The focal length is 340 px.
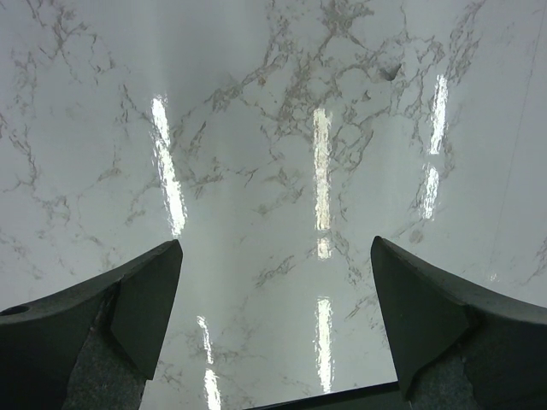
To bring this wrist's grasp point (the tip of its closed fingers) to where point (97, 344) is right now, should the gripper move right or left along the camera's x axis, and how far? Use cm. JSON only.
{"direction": "left", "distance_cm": 4.3}

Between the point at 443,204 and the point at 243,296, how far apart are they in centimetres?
18.2

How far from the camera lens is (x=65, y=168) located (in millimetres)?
217

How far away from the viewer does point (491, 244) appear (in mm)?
299

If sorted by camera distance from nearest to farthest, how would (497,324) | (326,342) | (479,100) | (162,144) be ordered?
1. (497,324)
2. (162,144)
3. (479,100)
4. (326,342)

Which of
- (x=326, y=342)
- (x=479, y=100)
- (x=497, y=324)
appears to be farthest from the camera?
(x=326, y=342)

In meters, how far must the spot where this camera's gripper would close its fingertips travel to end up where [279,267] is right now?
0.126

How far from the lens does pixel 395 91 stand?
0.235 m

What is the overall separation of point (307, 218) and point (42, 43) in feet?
0.658

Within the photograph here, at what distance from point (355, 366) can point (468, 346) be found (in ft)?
0.935

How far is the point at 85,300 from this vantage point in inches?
3.17

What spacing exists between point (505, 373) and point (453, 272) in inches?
10.60

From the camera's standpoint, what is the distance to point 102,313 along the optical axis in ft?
0.273

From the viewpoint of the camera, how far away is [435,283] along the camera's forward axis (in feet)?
0.313

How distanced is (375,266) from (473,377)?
76 millimetres

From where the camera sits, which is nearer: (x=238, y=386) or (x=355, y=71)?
(x=355, y=71)

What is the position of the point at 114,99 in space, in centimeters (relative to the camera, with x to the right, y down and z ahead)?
(-10.2, -6.7, 20.7)

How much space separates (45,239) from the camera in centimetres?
23.1

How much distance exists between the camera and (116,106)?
209 mm

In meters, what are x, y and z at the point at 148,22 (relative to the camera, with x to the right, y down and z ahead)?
(-0.077, -0.108, 0.195)

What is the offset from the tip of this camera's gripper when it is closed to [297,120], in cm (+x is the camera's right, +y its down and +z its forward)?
(1.5, -7.8, 8.2)

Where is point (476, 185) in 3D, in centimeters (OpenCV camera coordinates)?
(16.3, -1.7, 27.4)

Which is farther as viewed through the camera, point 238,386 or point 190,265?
point 238,386

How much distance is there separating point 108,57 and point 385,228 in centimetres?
23.1

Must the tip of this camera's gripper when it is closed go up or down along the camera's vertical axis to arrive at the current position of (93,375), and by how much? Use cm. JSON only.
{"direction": "down", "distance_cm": 2.2}

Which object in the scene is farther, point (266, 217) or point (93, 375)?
point (266, 217)

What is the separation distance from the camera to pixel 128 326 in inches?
3.85
